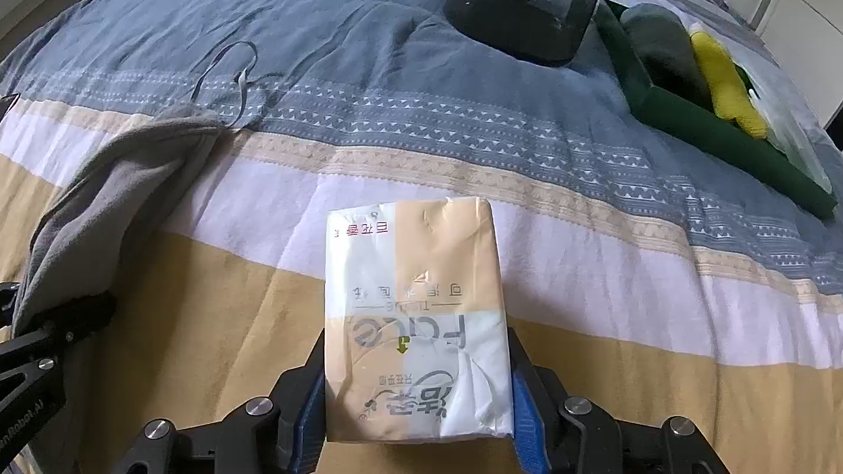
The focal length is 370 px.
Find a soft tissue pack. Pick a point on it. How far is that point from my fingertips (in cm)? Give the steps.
Where the fingertips would meet: pixel (421, 344), depth ≈ 12.9 cm
Soft tissue pack: pixel (412, 311), depth ≈ 9.5 cm
Ahead = object depth − fingertip depth = 9.5 − 12.9 = -3.4 cm
Right of the fingertips ≈ -0.3 cm
Down from the fingertips ≈ -1.9 cm
Total distance = √(ahead² + right² + down²) = √((-3.4)² + (-0.3)² + (-1.9)²) = 3.9 cm
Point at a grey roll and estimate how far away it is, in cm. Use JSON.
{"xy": [662, 46], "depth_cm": 22.6}
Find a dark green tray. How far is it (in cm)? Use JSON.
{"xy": [708, 116], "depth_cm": 20.2}
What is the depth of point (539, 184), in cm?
17.7
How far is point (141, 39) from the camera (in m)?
0.244
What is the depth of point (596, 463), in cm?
5.4
